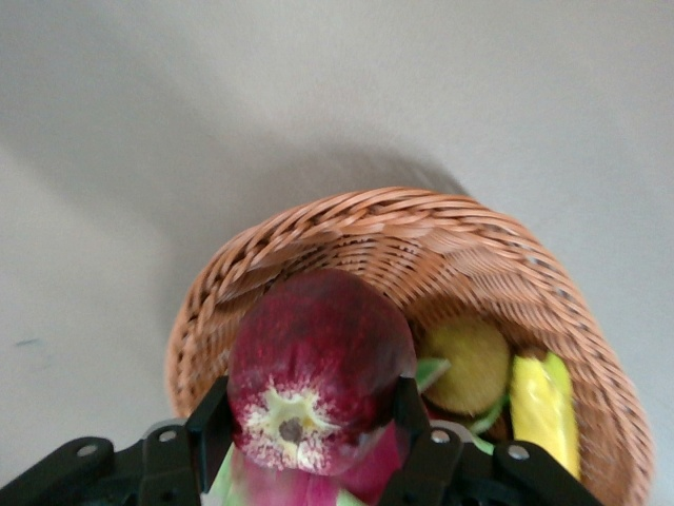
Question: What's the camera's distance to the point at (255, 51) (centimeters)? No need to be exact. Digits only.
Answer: 23

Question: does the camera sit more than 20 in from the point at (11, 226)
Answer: Nope

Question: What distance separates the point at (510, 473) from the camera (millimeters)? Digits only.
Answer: 97

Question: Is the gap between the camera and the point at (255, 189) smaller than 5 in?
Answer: Nope

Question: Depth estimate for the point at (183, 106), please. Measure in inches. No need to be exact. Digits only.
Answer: 9

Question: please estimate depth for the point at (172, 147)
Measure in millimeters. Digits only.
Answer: 242

